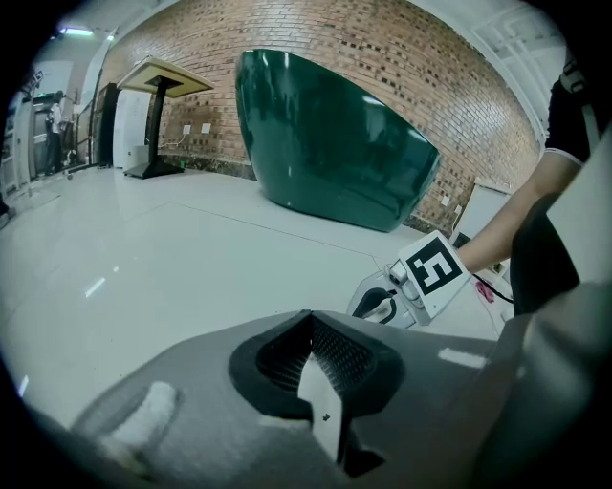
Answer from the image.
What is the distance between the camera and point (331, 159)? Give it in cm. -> 50.6
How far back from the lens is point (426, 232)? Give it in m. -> 1.251
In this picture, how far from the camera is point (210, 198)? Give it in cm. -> 57.1
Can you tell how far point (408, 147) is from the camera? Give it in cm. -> 47.2
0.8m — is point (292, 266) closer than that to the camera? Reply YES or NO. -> YES
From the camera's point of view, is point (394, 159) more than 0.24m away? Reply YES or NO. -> YES
